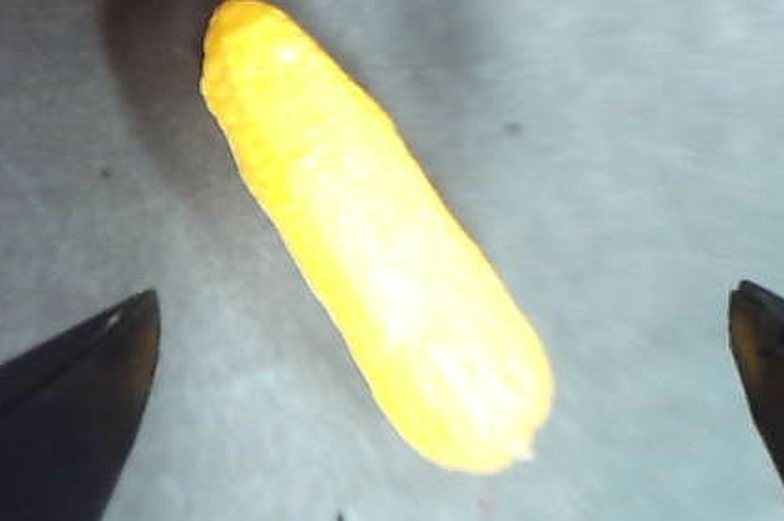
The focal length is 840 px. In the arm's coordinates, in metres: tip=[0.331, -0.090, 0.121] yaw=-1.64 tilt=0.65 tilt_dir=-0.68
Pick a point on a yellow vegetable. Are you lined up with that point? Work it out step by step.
Yellow vegetable: pixel (369, 227)
Spot straight below the gripper: (313, 304)
Offset right in the picture ≈ 0.009 m
Offset up in the picture ≈ 0.019 m
Picture right, in the arm's axes = (cos(yaw), sin(yaw)) = (cos(-1.64), sin(-1.64)) = (-0.069, -0.998)
Picture up, in the arm's axes = (-sin(yaw), cos(yaw)) = (0.998, -0.069)
Move = offset right · picture right + offset up · picture up = 0.009 · (-0.069, -0.998) + 0.019 · (0.998, -0.069) = (0.018, -0.010) m
New position = tip + move = (0.331, -0.090) + (0.018, -0.010) = (0.349, -0.100) m
Length of the move = √(0.018² + (-0.010)²) = 0.021 m
Lined up (within 0.02 m)? 0.021 ≥ 0.02, so no
